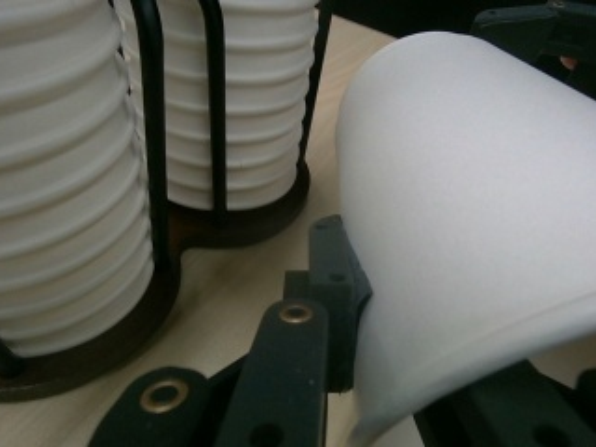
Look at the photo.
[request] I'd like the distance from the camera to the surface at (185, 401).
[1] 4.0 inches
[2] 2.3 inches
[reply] [2]
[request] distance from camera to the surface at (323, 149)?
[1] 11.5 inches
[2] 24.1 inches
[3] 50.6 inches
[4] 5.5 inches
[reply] [1]
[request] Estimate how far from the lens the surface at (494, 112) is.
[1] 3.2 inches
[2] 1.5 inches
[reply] [1]
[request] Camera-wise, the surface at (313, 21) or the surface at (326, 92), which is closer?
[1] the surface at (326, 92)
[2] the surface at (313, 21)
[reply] [2]
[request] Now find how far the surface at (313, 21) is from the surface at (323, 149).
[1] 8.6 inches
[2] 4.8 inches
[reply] [2]
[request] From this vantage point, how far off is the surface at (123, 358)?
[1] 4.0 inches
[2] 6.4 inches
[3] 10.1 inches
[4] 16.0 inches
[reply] [2]
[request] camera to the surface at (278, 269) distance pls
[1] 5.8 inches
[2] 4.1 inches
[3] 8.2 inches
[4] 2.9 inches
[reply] [3]
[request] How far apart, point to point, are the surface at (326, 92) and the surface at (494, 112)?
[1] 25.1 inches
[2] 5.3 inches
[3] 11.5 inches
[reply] [3]
